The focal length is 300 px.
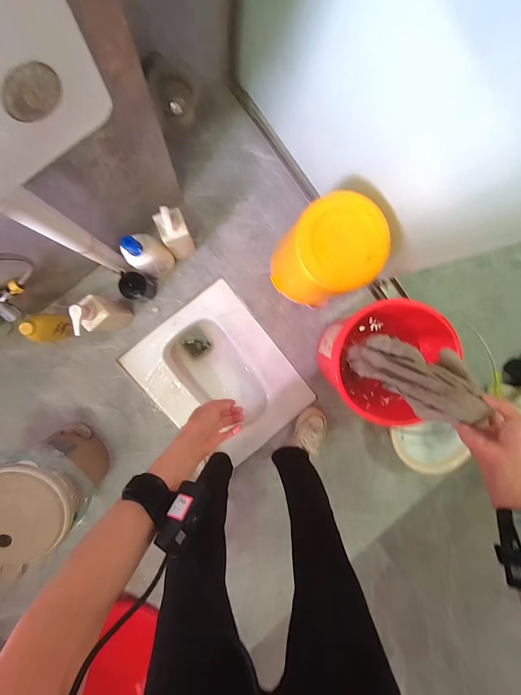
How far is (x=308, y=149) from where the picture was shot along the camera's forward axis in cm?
83.1

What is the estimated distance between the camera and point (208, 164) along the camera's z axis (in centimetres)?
91.2

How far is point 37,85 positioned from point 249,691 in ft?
2.595

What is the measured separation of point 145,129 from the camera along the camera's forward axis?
585 mm

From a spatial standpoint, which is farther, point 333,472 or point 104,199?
point 333,472

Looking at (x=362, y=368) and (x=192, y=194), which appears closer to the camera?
(x=362, y=368)

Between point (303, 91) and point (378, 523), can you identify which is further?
point (378, 523)

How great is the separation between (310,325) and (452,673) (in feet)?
3.156

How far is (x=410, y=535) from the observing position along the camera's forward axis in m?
1.034

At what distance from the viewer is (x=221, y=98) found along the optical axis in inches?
35.76

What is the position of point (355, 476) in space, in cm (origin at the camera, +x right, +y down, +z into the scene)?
(35.0, 47.4, 109.5)

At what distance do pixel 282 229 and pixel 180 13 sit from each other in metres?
0.544

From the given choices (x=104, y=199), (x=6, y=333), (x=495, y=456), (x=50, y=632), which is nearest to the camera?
(x=50, y=632)

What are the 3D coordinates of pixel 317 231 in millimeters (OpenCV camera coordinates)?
(129, -261, 670)

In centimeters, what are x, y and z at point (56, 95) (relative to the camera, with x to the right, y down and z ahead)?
(-19.5, -24.0, 28.4)

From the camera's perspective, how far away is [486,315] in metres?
1.223

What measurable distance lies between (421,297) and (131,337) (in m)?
1.058

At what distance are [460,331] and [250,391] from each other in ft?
2.880

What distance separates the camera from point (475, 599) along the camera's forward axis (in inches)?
31.05

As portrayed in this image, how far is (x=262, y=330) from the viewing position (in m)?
0.992

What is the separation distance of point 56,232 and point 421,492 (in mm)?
1331

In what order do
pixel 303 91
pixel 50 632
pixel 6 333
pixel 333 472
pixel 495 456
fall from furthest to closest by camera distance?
pixel 333 472 → pixel 6 333 → pixel 303 91 → pixel 495 456 → pixel 50 632

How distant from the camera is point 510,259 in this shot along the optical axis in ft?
3.986
